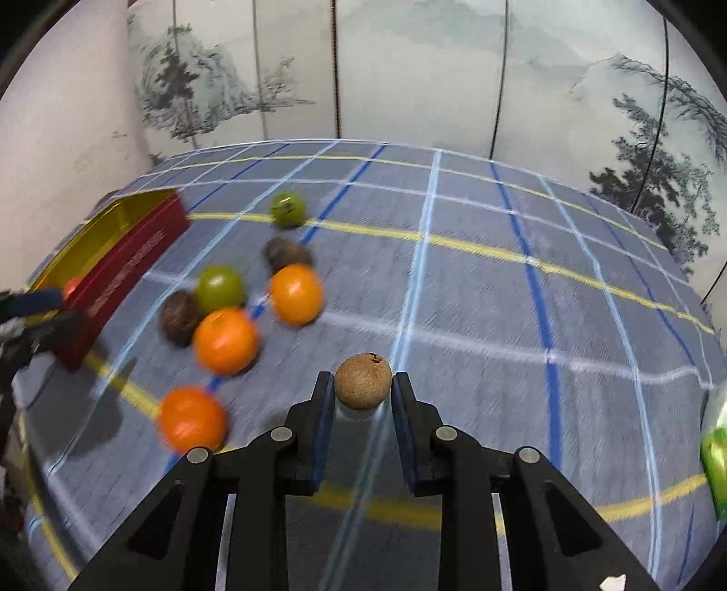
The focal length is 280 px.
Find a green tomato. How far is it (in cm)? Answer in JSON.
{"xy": [221, 288], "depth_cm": 17.2}
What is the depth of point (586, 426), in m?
0.12
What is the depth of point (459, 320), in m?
0.19
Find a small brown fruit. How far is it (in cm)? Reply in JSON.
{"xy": [362, 380], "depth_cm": 10.7}
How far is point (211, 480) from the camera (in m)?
0.06
